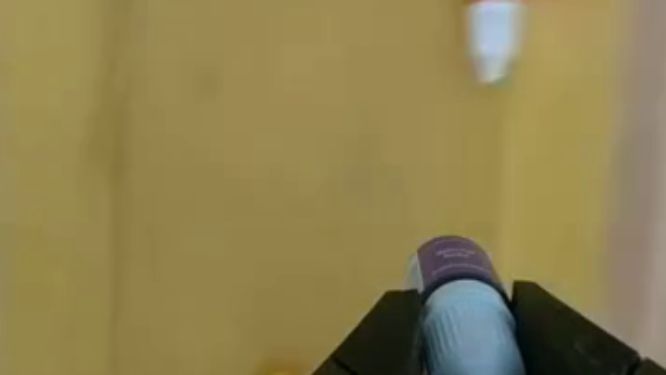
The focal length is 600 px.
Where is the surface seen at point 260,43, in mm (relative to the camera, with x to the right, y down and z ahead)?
(-22, -46, 198)

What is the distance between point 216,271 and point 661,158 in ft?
0.523

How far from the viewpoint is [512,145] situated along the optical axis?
0.201 m

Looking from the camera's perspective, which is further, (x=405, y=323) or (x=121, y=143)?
(x=121, y=143)

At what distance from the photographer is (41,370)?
0.204 m

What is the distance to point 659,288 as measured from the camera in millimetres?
205

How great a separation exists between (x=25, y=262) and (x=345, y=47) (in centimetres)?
12.3

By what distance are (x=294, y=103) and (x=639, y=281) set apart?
137mm

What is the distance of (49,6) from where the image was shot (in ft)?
0.644

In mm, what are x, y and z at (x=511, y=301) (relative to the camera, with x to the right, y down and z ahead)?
(29, 19, 95)

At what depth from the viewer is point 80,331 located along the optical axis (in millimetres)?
204

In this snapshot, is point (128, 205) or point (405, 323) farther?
point (128, 205)

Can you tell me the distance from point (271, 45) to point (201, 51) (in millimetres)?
22

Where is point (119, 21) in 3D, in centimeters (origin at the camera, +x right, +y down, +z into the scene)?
(-6.5, -5.1, 19.7)

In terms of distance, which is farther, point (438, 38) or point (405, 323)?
point (438, 38)

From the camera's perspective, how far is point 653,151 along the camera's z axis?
202 millimetres

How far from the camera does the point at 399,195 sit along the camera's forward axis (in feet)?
0.662

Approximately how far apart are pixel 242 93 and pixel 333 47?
3.3cm

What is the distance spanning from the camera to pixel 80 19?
196 millimetres

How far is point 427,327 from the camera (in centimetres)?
8.9

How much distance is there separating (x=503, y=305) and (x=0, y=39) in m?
0.177
